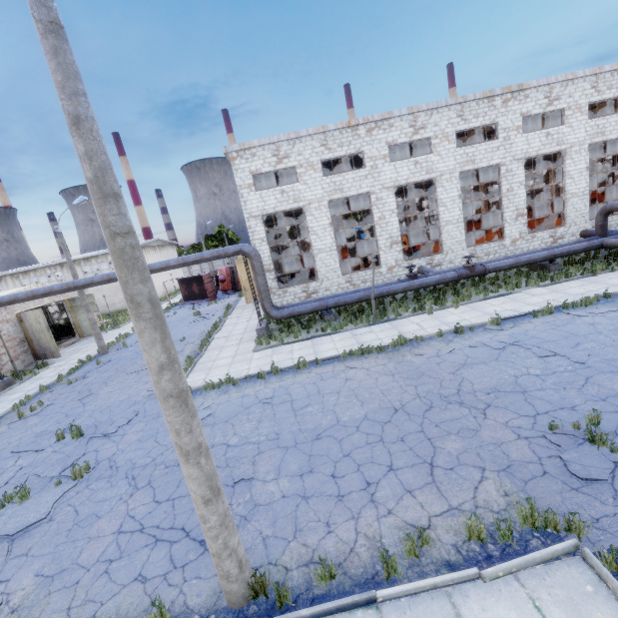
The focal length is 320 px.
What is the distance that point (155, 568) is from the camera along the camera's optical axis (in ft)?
19.3

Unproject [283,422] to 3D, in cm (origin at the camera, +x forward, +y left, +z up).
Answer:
(957, 78, -340)

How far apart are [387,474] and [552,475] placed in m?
3.02

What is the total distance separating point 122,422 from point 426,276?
16988 millimetres

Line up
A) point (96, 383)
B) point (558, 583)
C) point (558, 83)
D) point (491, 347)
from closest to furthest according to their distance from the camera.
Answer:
point (558, 583) < point (491, 347) < point (96, 383) < point (558, 83)

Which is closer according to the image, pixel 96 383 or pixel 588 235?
pixel 96 383

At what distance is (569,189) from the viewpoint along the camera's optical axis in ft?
72.8

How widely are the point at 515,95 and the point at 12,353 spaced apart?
3851 cm

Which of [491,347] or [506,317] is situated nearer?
[491,347]

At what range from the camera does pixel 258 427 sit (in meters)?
9.59

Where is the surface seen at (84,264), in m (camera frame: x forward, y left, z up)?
(40.99, 29.05, 5.83)

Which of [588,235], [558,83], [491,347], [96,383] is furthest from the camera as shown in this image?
[588,235]

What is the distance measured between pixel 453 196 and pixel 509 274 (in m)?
6.42

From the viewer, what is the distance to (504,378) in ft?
30.8

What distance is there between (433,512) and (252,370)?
31.0ft

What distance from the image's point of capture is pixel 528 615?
4178 millimetres

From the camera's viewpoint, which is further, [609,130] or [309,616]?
[609,130]

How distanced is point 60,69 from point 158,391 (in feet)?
12.2

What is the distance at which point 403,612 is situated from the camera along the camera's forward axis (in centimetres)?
448

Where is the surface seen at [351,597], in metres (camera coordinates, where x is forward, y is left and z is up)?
(4.65, -0.62, -4.16)

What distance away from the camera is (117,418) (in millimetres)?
12138

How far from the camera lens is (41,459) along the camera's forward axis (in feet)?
34.1

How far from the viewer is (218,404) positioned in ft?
37.8
